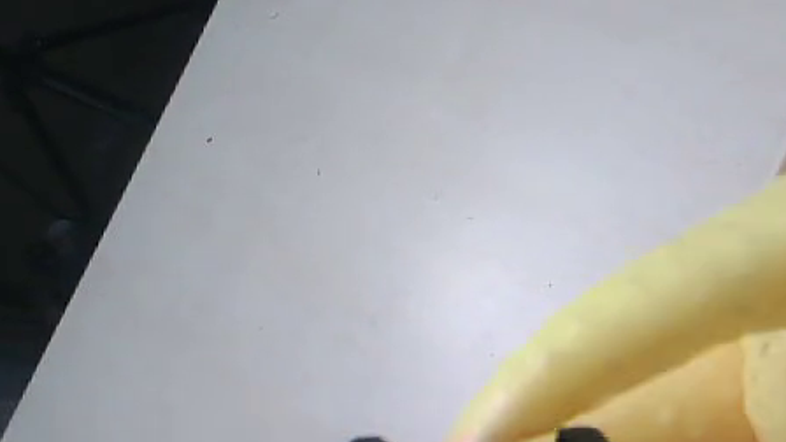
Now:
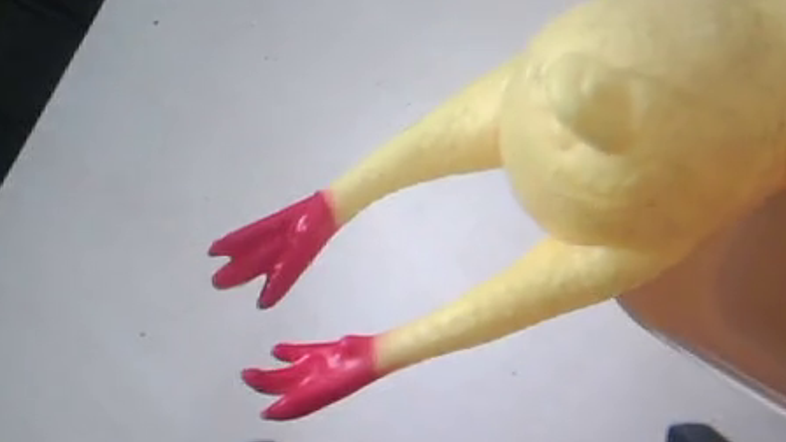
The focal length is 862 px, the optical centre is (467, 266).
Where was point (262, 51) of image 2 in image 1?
[309, 166]
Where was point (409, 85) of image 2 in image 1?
[464, 196]
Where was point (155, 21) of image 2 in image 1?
[203, 140]
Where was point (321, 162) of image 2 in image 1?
[373, 285]
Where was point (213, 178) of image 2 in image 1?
[262, 305]
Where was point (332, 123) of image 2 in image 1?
[383, 242]
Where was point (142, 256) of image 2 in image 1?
[192, 394]
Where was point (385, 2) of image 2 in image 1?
[435, 106]
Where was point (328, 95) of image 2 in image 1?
[379, 211]
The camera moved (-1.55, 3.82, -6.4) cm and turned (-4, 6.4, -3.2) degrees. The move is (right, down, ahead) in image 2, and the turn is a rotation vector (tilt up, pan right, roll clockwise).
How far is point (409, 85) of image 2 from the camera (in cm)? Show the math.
In image 1: (464, 196)
Lens distortion: small
Corrected for the turn = (464, 196) rotated by (4, -6.4, 3.2) degrees = (373, 132)
Shift in y = 132 - 85 = 47 px
Pixels from centre = 132 - 266 = -134 px
Depth = (focal length * move down - pixels from centre * move ahead) / shift = (862 * 3.82 - (-134) * (-6.4)) / 47 = (3292.84 - 857.6) / 47 = 2435.24 / 47 = 51.8 cm
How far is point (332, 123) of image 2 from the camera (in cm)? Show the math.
In image 1: (383, 242)
Lens distortion: small
Corrected for the turn = (383, 242) rotated by (4, -6.4, 3.2) degrees = (287, 173)
Shift in y = 173 - 123 = 50 px
Pixels from centre = 173 - 266 = -93 px
Depth = (focal length * move down - pixels from centre * move ahead) / shift = (862 * 3.82 - (-93) * (-6.4)) / 50 = (3292.84 - 595.2) / 50 = 2697.64 / 50 = 54.0 cm
